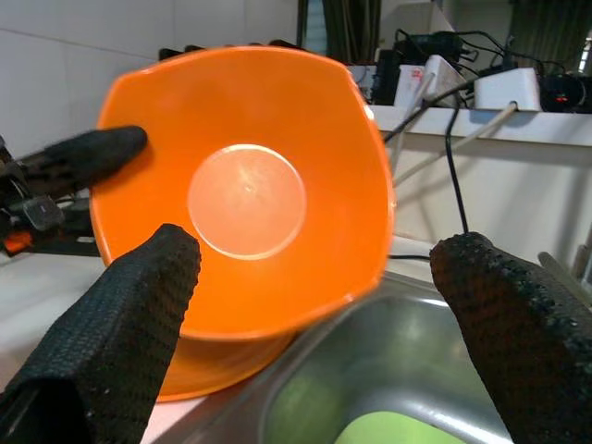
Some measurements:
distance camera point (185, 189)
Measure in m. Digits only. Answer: 0.251
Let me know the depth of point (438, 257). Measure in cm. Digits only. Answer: 9.8
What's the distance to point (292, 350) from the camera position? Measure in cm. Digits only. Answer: 34.3
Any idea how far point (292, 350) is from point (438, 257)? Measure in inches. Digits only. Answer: 10.7
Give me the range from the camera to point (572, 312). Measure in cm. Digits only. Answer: 6.2
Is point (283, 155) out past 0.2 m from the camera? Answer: Yes.
